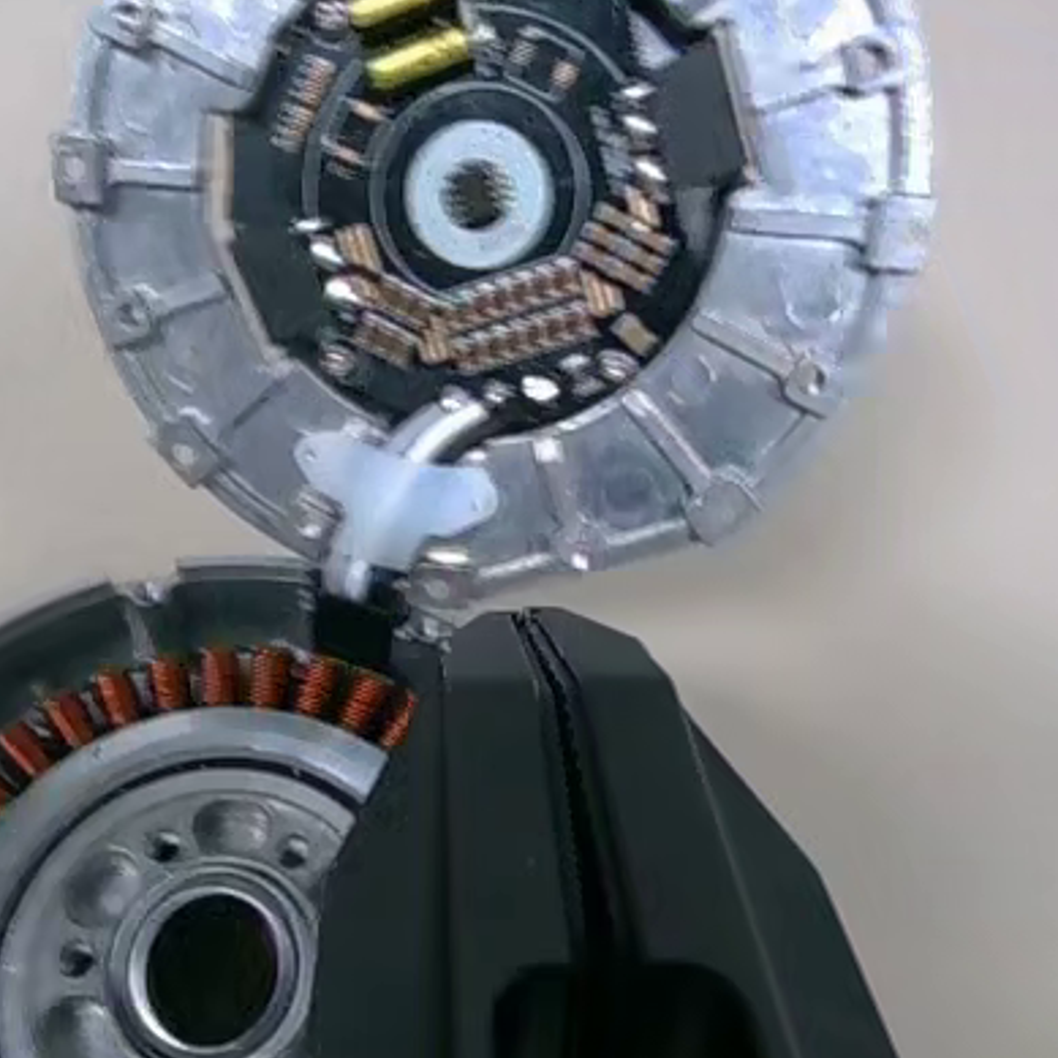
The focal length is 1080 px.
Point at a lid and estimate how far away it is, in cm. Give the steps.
Position in the image: (501, 199)
Edges: (80, 240), (926, 240)
Apparent size = 926 - 80 = 846 px
Actual size ≈ 9.1 cm
Depth = focal length · actual size / apparent size = 1080 · 9.1 / 846 = 11.6 cm
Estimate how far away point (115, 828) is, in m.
0.116
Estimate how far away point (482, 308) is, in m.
0.122
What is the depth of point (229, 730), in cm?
12.4
